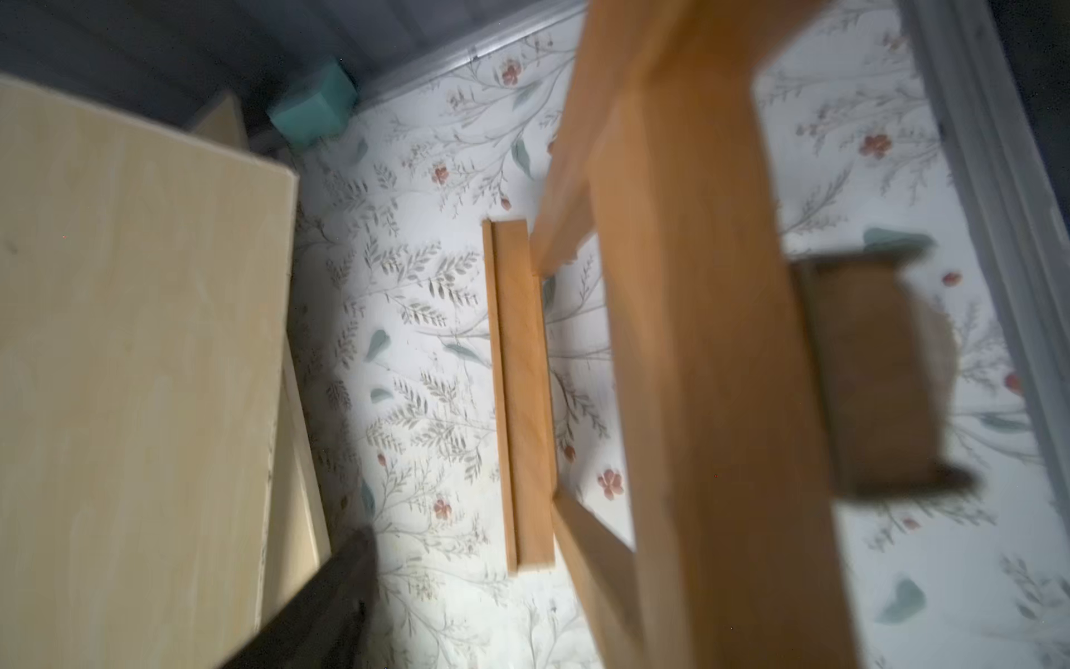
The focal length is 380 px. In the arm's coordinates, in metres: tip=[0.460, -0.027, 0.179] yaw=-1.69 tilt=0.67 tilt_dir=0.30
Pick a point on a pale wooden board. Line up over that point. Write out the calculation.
Pale wooden board: at (146, 224)
Spot straight below the gripper: (597, 446)
Gap right in the picture ≈ -0.186 m
Gap up in the picture ≈ 0.106 m
Picture right, in the arm's axes = (cos(yaw), sin(yaw)) = (cos(-1.69), sin(-1.69)) = (-0.119, -0.993)
Picture up, in the arm's axes = (-sin(yaw), cos(yaw)) = (0.993, -0.119)
Move = gap right × picture right + gap up × picture up = -0.186 × (-0.119, -0.993) + 0.106 × (0.993, -0.119) = (0.127, 0.172) m
Goal = tip + move = (0.460, -0.027) + (0.127, 0.172) = (0.587, 0.145) m
Distance to move = √(0.127² + 0.172²) = 0.214 m
Lined up before the move (within 0.02 m)? 0.214 ≥ 0.02, so no
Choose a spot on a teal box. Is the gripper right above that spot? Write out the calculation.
Teal box: at (310, 115)
Spot straight below the gripper: (597, 446)
Gap right in the picture ≈ -0.238 m
Gap up in the picture ≈ 0.256 m
Picture right, in the arm's axes = (cos(yaw), sin(yaw)) = (cos(-1.69), sin(-1.69)) = (-0.119, -0.993)
Picture up, in the arm's axes = (-sin(yaw), cos(yaw)) = (0.993, -0.119)
Move = gap right × picture right + gap up × picture up = -0.238 × (-0.119, -0.993) + 0.256 × (0.993, -0.119) = (0.283, 0.206) m
Goal = tip + move = (0.460, -0.027) + (0.283, 0.206) = (0.743, 0.179) m
Distance to move = √(0.283² + 0.206²) = 0.350 m
Lined up (within 0.02 m)? 0.350 ≥ 0.02, so no
